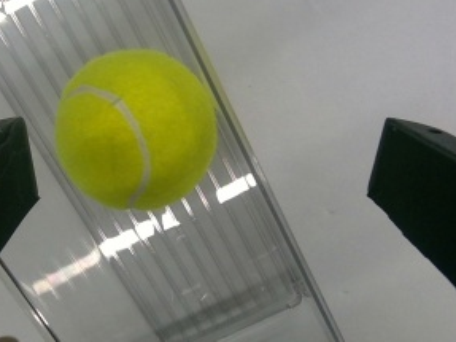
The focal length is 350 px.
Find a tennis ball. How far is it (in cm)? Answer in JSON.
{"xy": [137, 136], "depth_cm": 12.0}
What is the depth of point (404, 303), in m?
0.216
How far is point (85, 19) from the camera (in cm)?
17.1
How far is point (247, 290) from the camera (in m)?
0.209
